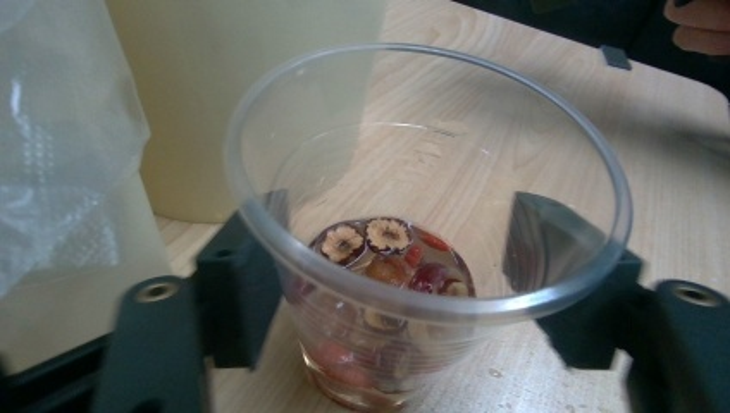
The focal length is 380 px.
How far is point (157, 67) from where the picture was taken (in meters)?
0.12

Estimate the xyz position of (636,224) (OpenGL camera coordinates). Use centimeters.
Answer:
(14.8, -1.0, -20.2)

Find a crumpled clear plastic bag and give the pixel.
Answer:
(59,129)

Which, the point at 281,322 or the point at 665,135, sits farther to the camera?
the point at 665,135

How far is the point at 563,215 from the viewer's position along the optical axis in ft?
0.26

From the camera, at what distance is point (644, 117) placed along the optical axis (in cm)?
28.4

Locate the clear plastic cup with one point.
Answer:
(405,258)

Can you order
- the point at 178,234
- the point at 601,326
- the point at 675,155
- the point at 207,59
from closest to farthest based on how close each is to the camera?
the point at 601,326
the point at 207,59
the point at 178,234
the point at 675,155

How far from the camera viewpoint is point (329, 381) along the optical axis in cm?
10.1

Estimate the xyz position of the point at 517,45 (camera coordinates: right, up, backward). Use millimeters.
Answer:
(144, 153, -353)

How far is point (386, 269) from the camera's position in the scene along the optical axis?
0.10 m

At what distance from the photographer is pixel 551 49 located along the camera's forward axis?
35.7 cm

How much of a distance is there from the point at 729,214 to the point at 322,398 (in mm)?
251

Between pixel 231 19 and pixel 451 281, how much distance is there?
9.6 centimetres

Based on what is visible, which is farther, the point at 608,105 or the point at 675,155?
the point at 608,105

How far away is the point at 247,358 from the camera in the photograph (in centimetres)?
7.2

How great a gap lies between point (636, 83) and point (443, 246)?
0.33 metres

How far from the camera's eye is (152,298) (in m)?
0.06
